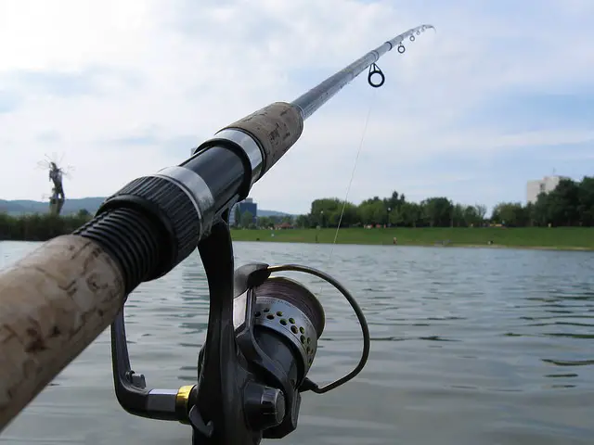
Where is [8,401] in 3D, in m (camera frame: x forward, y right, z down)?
(0.59, -0.26, 0.16)

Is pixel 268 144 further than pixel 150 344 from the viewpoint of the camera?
No

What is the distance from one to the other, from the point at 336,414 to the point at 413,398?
26.6 inches

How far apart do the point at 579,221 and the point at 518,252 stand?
37452 millimetres

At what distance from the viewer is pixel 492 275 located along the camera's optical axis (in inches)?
640

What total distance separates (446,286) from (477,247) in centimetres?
4020

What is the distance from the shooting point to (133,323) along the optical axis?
7039mm

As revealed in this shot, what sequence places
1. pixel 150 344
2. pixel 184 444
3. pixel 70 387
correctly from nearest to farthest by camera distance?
pixel 184 444
pixel 70 387
pixel 150 344

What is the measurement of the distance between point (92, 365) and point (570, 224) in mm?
74617

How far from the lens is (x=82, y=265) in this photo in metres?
0.76

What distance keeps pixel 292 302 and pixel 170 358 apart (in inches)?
144

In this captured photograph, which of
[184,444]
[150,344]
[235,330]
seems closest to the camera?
[235,330]

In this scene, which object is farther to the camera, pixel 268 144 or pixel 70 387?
pixel 70 387

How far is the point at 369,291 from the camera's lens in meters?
11.3

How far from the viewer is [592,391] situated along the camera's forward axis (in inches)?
174

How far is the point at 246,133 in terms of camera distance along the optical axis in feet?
4.30

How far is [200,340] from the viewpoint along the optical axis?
5973 mm

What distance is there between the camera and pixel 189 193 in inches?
38.4

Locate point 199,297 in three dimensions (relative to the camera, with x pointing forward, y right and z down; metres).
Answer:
(9.61, -1.41, 1.07)

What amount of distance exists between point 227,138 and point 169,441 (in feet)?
7.98

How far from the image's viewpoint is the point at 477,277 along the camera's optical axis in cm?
1538

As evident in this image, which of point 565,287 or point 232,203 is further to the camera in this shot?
point 565,287

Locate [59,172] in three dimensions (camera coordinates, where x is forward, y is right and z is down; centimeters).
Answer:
(2075, -736, -154)
